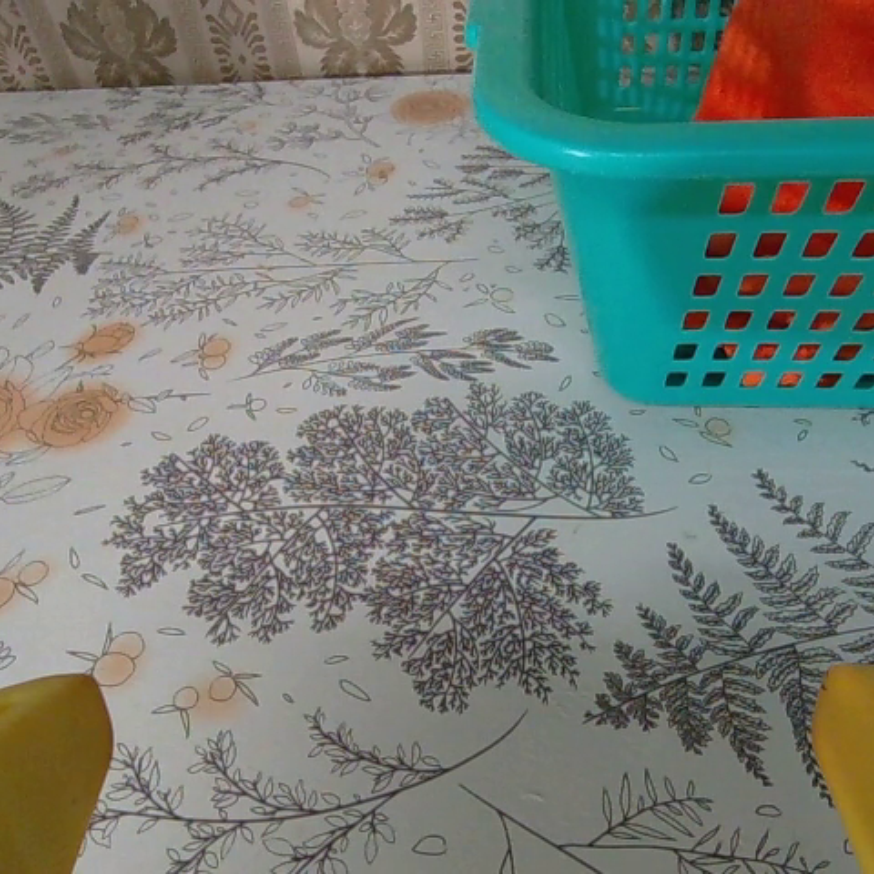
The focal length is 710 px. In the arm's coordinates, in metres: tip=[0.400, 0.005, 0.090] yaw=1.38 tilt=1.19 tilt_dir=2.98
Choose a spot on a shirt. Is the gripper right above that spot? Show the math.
Shirt: at (865, 55)
Where the gripper would land: (486, 850)
Offset right in the image ≈ 0.124 m
Offset up in the image ≈ 0.187 m
Image right, in the arm's axes = (cos(yaw), sin(yaw)) = (cos(1.38), sin(1.38)) = (0.190, 0.982)
Image up, in the arm's axes = (-sin(yaw), cos(yaw)) = (-0.982, 0.190)
Move = offset right × image right + offset up × image up = 0.124 × (0.190, 0.982) + 0.187 × (-0.982, 0.190) = (-0.160, 0.157) m
Goal = tip + move = (0.400, 0.005) + (-0.160, 0.157) = (0.240, 0.162) m
Length of the move = √((-0.160)² + 0.157²) = 0.224 m
Lined up (within 0.02 m)? 0.224 ≥ 0.02, so no
